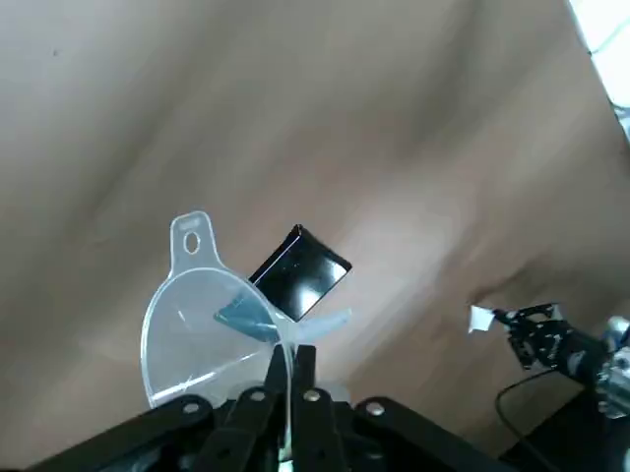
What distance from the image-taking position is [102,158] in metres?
0.47

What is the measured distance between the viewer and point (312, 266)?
62.9 cm

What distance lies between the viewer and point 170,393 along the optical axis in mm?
190

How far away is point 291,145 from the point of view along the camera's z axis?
1.742 feet

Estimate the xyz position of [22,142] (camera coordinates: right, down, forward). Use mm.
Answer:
(-341, -115, 438)

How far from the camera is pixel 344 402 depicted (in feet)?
0.37

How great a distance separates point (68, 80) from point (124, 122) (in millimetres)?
68

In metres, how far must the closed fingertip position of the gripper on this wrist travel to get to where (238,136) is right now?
0.41

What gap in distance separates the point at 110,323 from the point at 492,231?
0.68 m

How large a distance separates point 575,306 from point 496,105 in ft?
1.99

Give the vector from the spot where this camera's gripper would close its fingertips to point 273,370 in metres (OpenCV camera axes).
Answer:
(-0.006, -0.007, -0.028)

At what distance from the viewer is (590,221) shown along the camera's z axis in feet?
2.58

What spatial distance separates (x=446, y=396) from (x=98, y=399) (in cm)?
77.2

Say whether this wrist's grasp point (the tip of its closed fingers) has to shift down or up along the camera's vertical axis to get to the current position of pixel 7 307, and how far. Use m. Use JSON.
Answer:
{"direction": "down", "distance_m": 0.041}

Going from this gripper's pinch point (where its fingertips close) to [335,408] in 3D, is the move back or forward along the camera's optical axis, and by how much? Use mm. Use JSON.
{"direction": "back", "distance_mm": 51}

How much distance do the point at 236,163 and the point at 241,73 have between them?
11.5cm

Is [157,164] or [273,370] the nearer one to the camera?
[273,370]

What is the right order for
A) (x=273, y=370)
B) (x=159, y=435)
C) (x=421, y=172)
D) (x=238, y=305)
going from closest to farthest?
1. (x=159, y=435)
2. (x=273, y=370)
3. (x=238, y=305)
4. (x=421, y=172)

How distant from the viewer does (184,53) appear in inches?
17.37

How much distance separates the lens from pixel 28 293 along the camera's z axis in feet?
1.72

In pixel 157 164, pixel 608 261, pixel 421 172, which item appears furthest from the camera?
pixel 608 261

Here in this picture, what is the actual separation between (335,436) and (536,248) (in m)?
0.83

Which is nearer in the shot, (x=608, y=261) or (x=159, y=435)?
(x=159, y=435)

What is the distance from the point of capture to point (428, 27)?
505 millimetres

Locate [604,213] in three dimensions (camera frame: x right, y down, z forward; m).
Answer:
(0.601, -0.058, 0.788)

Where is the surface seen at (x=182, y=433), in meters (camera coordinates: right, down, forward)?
(-0.034, 0.049, 0.097)

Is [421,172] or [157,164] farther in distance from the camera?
[421,172]
